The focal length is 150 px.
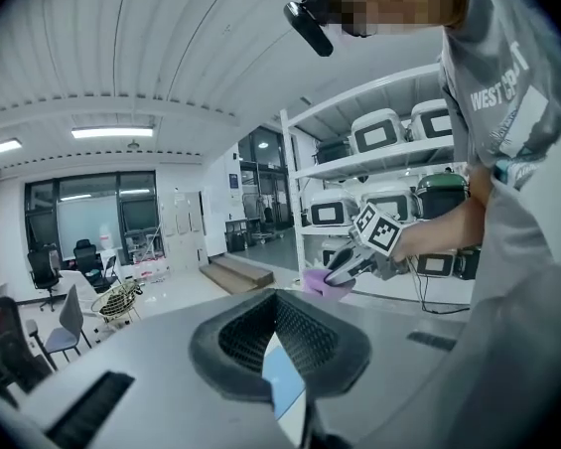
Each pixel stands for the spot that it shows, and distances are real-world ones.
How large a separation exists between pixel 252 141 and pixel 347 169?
17.699 ft

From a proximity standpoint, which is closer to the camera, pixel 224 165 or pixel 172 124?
pixel 172 124

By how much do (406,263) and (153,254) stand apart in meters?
4.16

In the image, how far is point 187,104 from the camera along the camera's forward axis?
1584 mm

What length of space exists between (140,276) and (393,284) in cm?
409.9

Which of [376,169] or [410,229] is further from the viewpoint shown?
[376,169]

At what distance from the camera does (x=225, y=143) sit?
2.82 m

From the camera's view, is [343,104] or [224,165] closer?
[343,104]

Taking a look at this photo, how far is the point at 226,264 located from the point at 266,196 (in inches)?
129.30

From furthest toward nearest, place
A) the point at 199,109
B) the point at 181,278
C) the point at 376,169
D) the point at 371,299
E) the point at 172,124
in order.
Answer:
1. the point at 181,278
2. the point at 172,124
3. the point at 199,109
4. the point at 376,169
5. the point at 371,299

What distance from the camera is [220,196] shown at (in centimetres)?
398.9

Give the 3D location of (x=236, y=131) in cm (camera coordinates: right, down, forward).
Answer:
(-81.5, -175.6, 247.1)

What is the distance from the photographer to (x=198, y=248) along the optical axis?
317.0 centimetres

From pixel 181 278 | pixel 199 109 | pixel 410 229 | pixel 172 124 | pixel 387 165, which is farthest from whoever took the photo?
pixel 181 278

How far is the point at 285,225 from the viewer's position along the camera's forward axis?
609.2 centimetres

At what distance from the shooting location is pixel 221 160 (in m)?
4.04

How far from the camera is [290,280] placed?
216.4 centimetres

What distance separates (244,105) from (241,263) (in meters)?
2.87

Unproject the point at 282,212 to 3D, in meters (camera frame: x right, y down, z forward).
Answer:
(0.082, -0.506, 6.066)

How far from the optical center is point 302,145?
234.16 inches

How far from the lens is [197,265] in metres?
3.15

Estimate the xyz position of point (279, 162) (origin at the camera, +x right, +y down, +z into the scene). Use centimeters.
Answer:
(-3.1, -276.4, 633.8)

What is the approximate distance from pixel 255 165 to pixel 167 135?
339.5 cm
